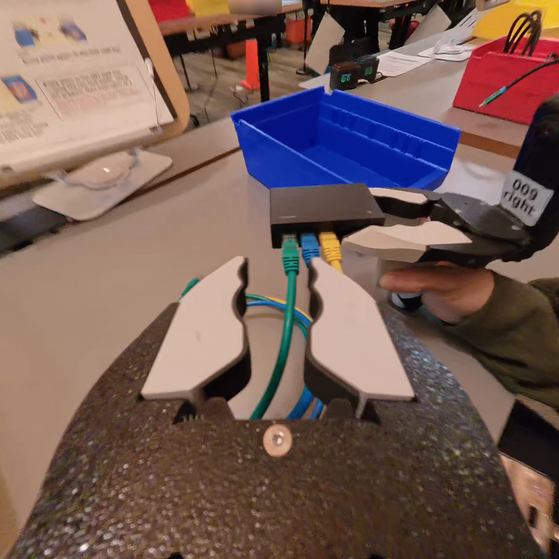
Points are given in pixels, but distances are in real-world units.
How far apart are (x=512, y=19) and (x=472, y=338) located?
4.746 ft

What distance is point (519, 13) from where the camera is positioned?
0.891 meters

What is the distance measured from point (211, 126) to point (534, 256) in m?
0.707

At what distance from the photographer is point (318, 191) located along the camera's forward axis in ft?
0.612

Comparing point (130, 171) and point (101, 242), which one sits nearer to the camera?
point (101, 242)

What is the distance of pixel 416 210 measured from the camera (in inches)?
8.31

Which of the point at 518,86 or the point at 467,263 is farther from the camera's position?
the point at 518,86

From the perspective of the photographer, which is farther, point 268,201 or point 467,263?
point 268,201

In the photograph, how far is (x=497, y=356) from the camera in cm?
22.3

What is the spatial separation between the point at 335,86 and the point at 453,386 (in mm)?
860

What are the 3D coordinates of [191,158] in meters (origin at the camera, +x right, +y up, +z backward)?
(-0.192, 0.263, -0.512)

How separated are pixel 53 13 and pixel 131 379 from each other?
0.484 m

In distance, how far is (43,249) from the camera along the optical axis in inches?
13.90

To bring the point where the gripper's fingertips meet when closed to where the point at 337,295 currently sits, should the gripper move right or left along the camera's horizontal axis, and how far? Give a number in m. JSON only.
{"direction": "right", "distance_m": 0.024}

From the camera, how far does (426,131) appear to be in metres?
0.357

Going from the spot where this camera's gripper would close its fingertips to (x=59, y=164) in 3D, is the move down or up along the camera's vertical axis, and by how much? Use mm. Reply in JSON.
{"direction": "up", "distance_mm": 147}

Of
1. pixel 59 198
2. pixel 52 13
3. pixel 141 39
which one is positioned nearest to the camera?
pixel 52 13

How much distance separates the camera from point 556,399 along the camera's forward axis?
205 mm

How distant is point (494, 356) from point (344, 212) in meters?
0.211

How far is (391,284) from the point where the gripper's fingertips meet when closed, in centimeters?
10.9

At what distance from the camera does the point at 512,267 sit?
0.312 meters

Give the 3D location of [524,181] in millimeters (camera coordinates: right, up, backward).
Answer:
(190, 76, -181)

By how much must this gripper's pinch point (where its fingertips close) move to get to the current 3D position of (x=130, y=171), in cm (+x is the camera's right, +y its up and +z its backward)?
(-30.2, 20.9, -33.4)

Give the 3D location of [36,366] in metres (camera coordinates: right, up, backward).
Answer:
(-0.258, -0.092, -0.249)

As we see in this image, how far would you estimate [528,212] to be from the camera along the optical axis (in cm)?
18.4

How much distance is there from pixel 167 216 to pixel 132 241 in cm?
6.9

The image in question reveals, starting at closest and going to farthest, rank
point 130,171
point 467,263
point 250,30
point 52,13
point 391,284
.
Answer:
point 467,263
point 391,284
point 52,13
point 130,171
point 250,30
